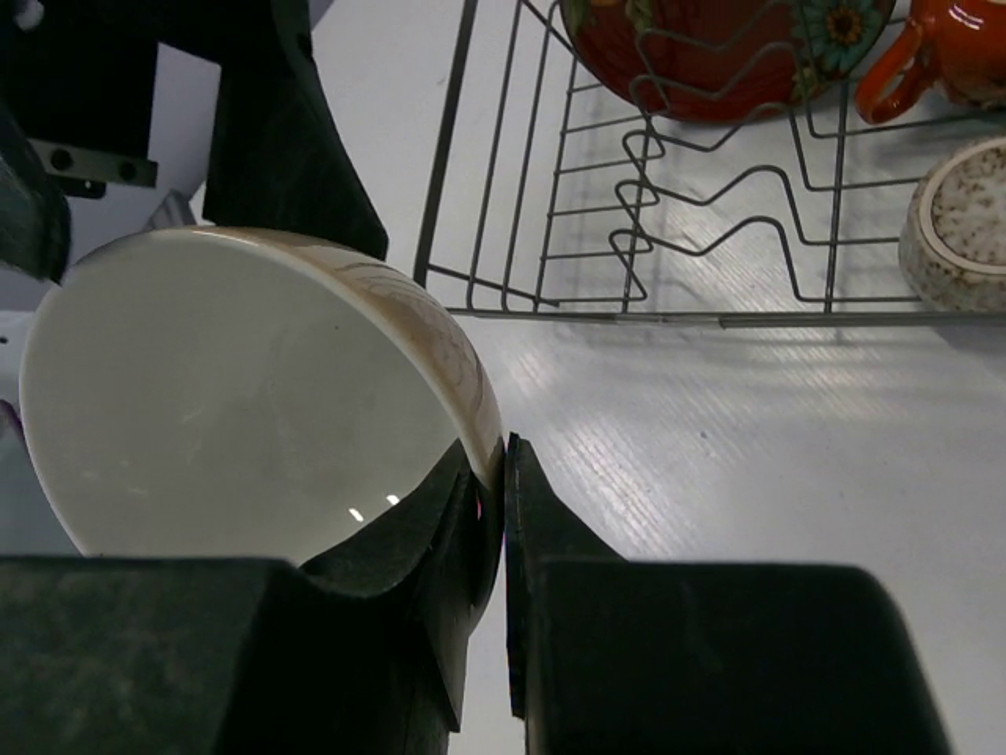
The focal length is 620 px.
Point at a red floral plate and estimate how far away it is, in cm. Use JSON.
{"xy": [731, 32], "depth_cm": 32.2}
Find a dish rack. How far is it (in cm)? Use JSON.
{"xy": [616, 213], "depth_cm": 40.5}
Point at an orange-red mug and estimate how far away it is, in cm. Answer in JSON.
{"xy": [951, 40], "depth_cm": 25.6}
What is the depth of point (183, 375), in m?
0.16
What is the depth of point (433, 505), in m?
0.10
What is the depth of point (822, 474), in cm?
31.2
